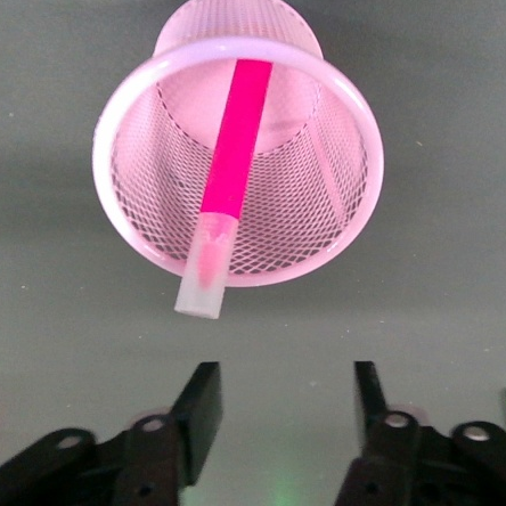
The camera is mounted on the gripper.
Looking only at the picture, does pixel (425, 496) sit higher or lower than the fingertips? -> Pixel (425, 496) is lower in the picture.
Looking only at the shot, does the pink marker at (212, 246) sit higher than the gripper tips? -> Yes.
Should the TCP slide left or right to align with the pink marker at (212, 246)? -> Compared with the jaws, the pink marker at (212, 246) is off to the left.
